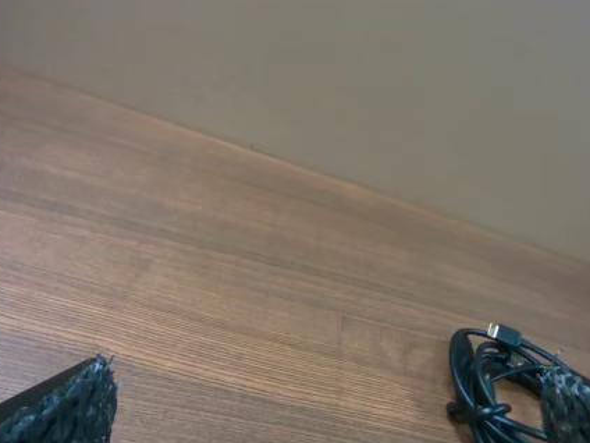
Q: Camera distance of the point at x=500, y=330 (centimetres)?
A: Somewhere near 37.0 cm.
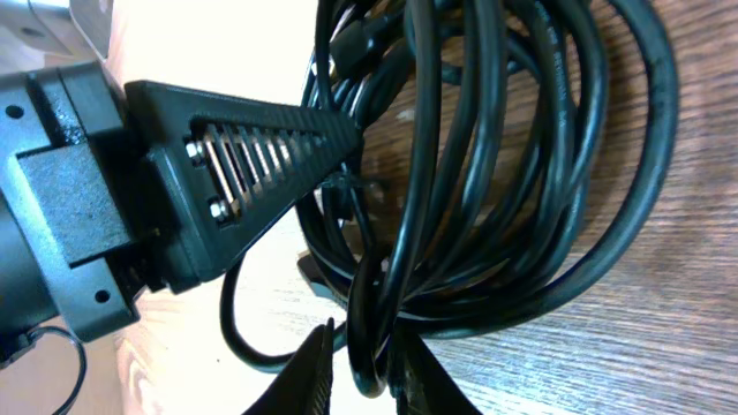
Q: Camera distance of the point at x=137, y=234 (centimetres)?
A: Somewhere near 9.6 cm.
